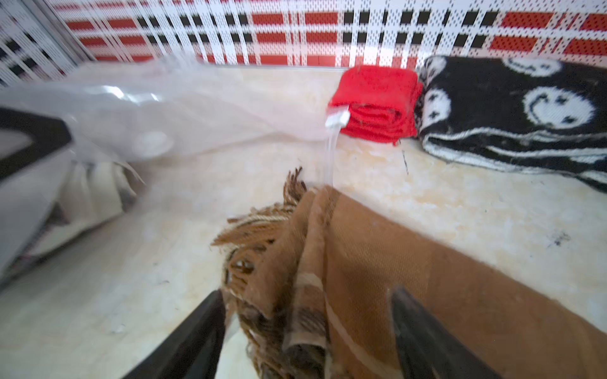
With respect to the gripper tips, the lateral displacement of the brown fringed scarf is 0.9 cm to the right.
